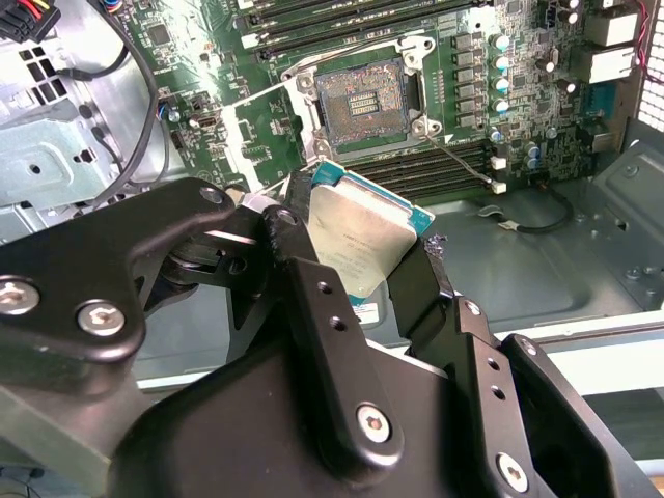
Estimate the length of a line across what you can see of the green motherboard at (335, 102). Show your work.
True size ≈ 30.4 cm
Endpoints: (165, 102), (611, 102)
Size in the image = 611 - 165 = 446 px
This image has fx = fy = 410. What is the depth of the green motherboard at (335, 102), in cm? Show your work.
Distance from the camera = focal length * true size / size in the image = 410 * 30.4 / 446 = 27.9 cm
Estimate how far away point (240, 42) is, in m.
0.266
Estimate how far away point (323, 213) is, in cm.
14.3
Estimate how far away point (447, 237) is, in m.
0.300
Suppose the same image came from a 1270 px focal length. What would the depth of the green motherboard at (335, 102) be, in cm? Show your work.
Distance from the camera = focal length * true size / size in the image = 1270 * 30.4 / 446 = 86.6 cm
